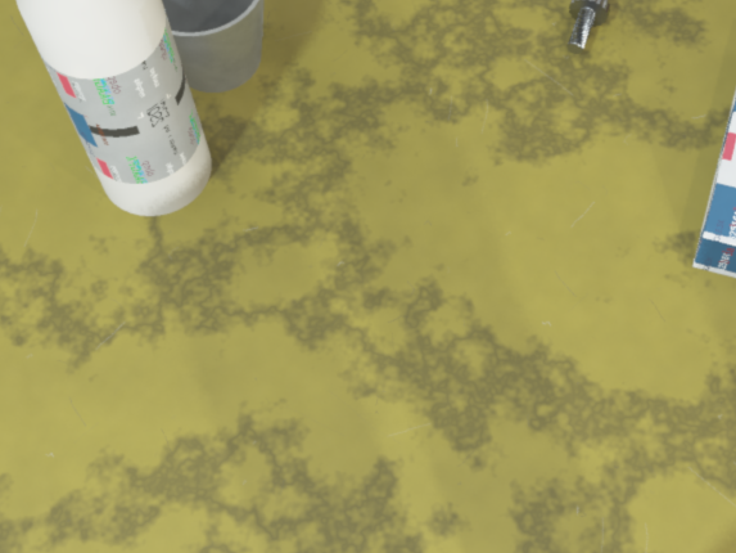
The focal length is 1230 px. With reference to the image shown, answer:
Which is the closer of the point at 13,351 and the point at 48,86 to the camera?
the point at 13,351

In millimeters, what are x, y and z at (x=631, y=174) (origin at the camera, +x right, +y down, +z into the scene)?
(179, -69, 828)

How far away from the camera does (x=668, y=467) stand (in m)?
0.729

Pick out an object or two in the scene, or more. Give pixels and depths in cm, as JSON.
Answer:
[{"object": "cup", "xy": [212, 8], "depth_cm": 89.8}, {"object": "bolt", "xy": [586, 17], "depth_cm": 86.9}]

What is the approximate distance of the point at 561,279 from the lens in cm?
79.3

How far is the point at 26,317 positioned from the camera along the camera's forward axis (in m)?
0.806

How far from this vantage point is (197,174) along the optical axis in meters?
0.826

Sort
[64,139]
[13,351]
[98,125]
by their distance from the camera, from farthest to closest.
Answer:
1. [64,139]
2. [13,351]
3. [98,125]

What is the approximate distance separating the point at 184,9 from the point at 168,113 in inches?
6.31

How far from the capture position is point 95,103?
726 mm

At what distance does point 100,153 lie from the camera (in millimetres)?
778

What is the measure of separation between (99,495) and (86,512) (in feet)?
0.040

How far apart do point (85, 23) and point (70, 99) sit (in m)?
0.077

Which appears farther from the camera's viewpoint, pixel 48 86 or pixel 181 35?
pixel 48 86

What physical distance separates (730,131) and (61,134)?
0.458 metres

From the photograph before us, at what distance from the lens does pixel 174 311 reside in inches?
31.51

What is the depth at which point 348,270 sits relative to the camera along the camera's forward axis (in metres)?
0.807

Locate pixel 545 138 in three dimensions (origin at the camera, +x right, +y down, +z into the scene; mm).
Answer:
(122, -95, 846)
